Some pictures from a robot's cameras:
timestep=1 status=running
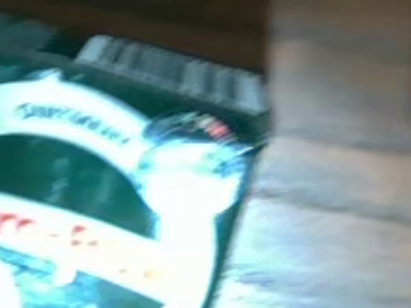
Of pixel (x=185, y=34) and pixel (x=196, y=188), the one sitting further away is pixel (x=185, y=34).
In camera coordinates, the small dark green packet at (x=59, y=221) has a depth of 91 mm.
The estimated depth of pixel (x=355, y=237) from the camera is 132 mm.
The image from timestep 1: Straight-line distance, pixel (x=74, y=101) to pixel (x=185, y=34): 36 mm.
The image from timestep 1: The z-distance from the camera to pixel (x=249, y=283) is 137 mm.
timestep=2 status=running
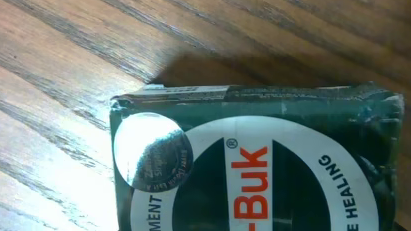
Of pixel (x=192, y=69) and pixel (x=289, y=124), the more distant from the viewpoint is pixel (x=192, y=69).
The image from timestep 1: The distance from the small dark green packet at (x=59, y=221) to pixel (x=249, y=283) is 58 mm.
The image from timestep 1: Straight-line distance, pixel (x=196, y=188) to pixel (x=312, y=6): 44 mm.
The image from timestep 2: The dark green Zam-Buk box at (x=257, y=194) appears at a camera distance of 66 mm.
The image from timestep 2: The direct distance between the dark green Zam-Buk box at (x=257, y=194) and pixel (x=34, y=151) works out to 73 mm.
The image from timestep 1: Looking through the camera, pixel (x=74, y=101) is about 87 mm away.
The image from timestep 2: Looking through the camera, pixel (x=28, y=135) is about 103 mm away.
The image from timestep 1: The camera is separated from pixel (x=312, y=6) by 114 mm.
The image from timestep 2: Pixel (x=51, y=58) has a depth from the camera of 96 mm.
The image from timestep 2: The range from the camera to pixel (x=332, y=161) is 62 mm.
